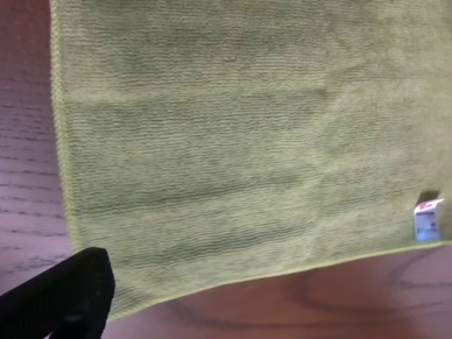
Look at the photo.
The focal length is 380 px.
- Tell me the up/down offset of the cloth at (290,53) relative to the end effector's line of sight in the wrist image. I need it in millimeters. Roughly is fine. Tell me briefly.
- Should be 13 millimeters up.
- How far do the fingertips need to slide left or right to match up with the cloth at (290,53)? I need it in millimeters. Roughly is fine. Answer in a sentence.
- It comes to 7 millimeters right.
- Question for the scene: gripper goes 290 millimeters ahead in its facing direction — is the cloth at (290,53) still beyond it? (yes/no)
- no
